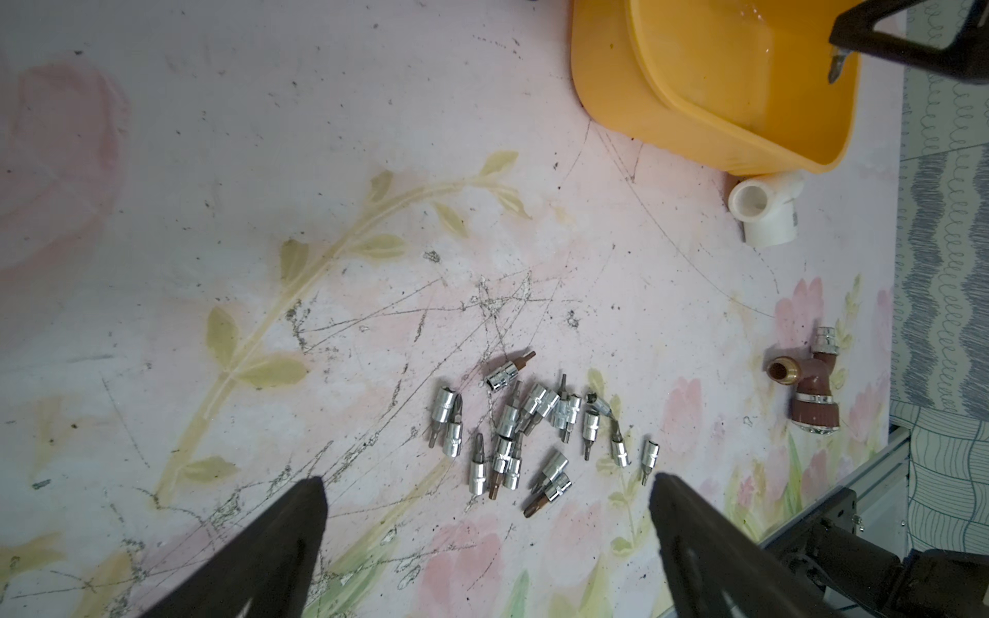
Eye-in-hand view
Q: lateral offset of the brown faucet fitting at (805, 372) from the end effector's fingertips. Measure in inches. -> right 12.9
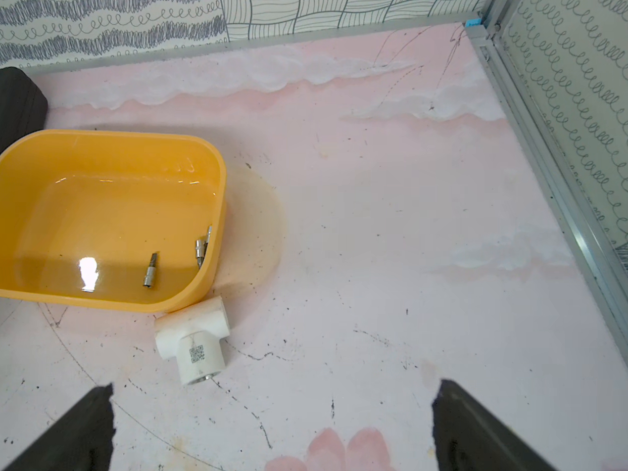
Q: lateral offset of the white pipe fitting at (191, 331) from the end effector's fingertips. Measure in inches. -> left 2.7
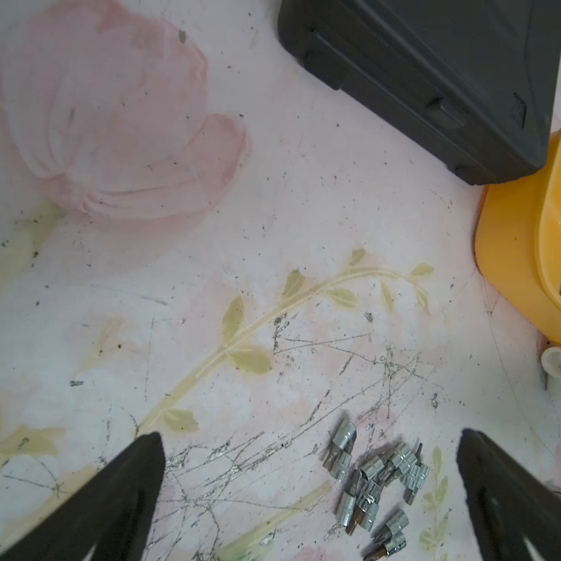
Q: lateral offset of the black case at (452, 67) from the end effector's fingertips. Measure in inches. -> right 3.4
